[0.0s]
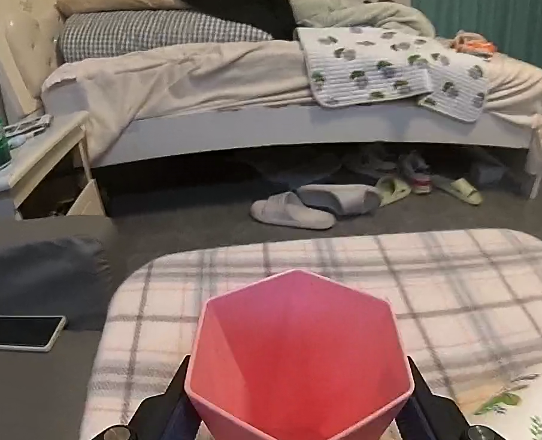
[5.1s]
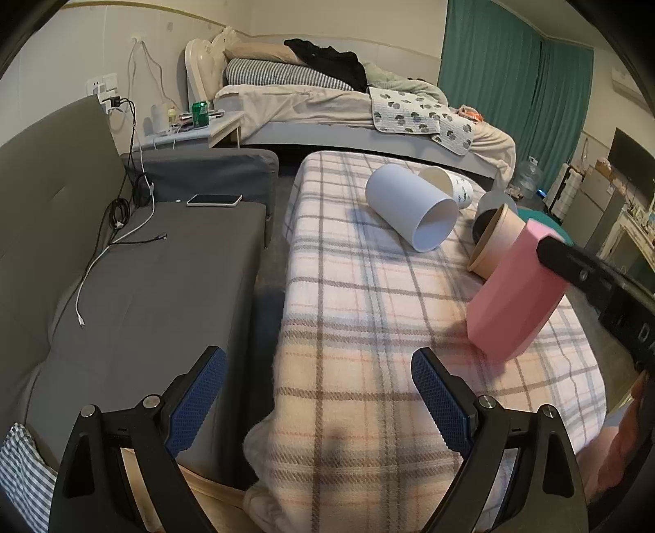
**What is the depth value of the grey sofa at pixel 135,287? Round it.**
45 centimetres

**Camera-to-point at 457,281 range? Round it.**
24 centimetres

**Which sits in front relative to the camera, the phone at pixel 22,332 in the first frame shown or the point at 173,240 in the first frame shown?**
the phone at pixel 22,332 in the first frame shown

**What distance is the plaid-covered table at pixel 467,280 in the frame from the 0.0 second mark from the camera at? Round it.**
25 centimetres

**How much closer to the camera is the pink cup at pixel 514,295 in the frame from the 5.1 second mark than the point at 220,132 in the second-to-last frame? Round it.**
102 centimetres

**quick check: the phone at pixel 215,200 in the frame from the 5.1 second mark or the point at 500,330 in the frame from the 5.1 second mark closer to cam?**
the point at 500,330 in the frame from the 5.1 second mark

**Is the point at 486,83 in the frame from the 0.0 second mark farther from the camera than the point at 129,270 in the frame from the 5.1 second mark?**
yes

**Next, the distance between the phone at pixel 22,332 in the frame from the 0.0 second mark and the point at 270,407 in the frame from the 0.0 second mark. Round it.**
51 centimetres

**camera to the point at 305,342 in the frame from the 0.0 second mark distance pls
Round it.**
13 centimetres

